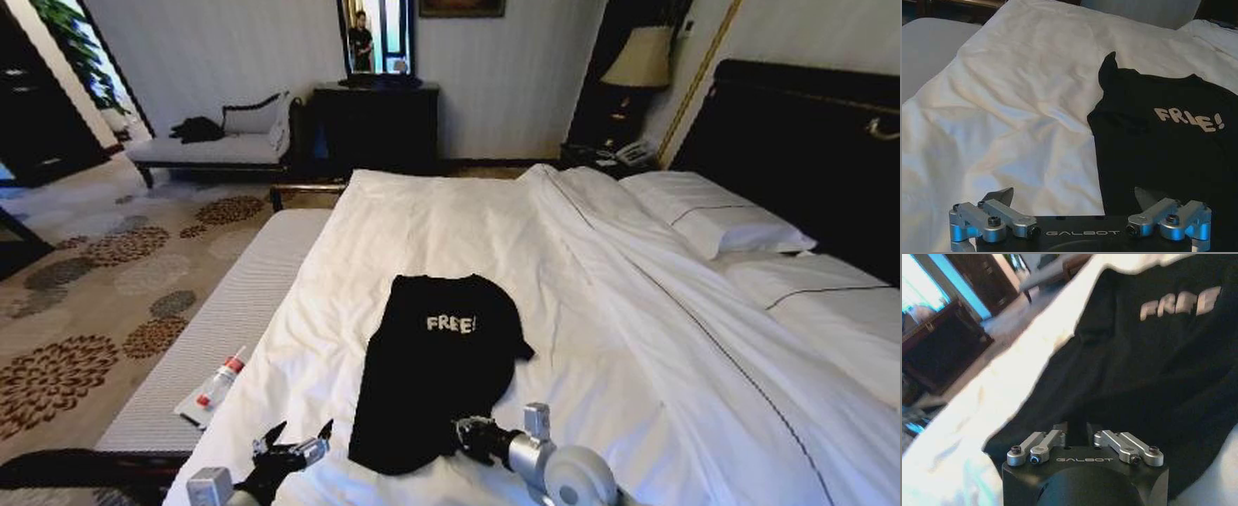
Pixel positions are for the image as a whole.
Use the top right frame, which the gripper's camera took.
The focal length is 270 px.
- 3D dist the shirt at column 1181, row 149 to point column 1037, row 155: 11.0 in
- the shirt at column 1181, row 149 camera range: 20.2 in
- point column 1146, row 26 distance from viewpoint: 59.7 in
